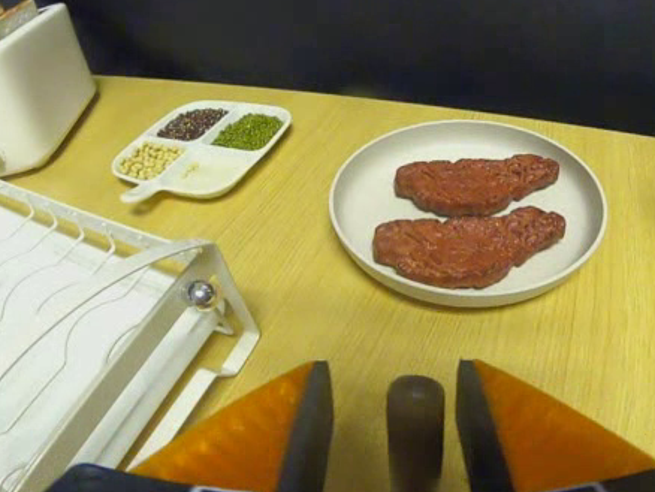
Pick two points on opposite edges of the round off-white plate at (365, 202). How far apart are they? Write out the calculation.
Real span ≈ 19.6 cm
Opposite edges: (331, 213), (606, 213)
Apparent span = 606 - 331 = 275 px
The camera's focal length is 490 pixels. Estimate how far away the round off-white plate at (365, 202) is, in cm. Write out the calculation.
Distance = focal length · real span / apparent span = 490 · 19.6 / 275 = 34.9 cm
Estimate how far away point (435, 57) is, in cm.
53.0
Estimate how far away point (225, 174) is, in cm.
40.0
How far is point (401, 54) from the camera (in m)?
0.537
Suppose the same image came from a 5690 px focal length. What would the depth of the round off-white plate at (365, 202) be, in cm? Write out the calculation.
Distance = focal length · real span / apparent span = 5690 · 19.6 / 275 = 405.5 cm
